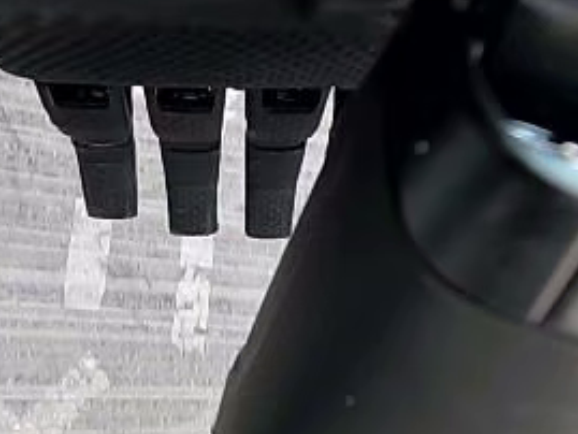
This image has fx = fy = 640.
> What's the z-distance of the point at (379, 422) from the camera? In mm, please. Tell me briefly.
Looks like 56 mm.
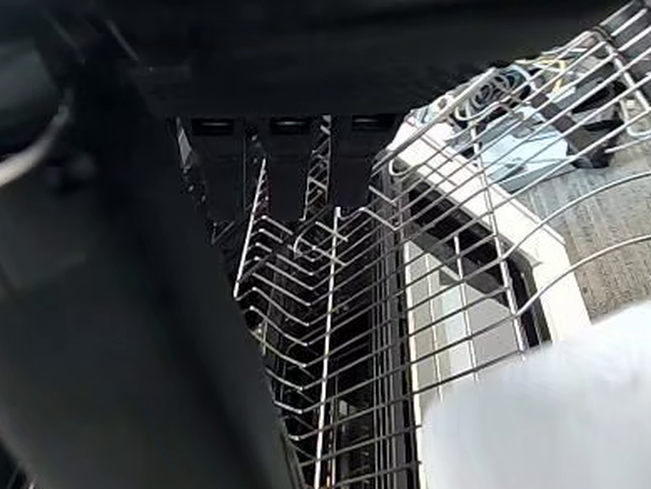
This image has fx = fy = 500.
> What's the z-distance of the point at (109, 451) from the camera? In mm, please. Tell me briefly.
Looks like 61 mm.
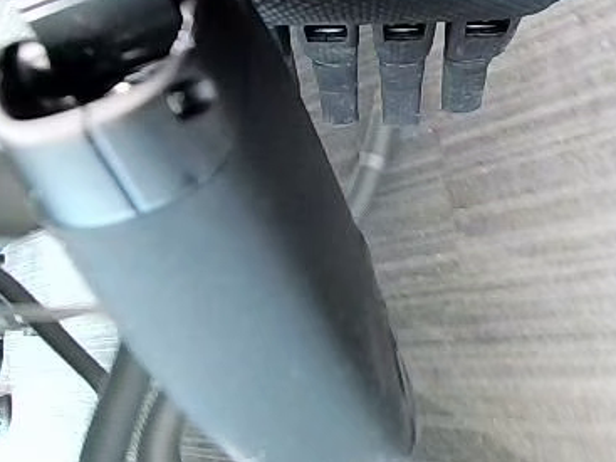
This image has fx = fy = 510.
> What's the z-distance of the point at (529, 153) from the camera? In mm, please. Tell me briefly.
Looks like 613 mm.
